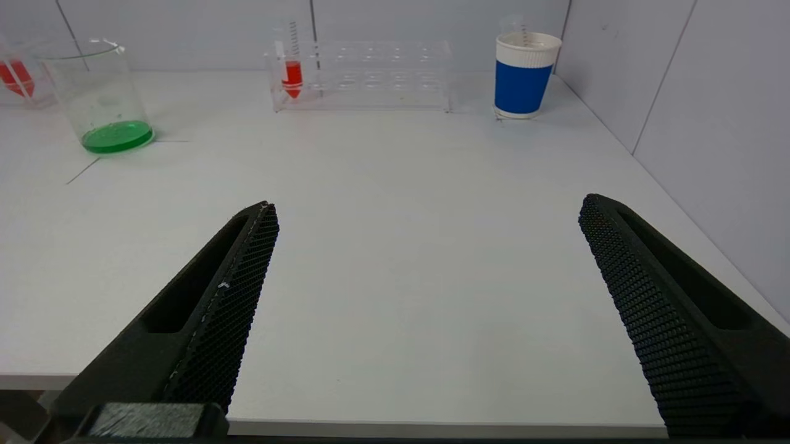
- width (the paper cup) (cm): 6
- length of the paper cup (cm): 11
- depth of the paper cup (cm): 46
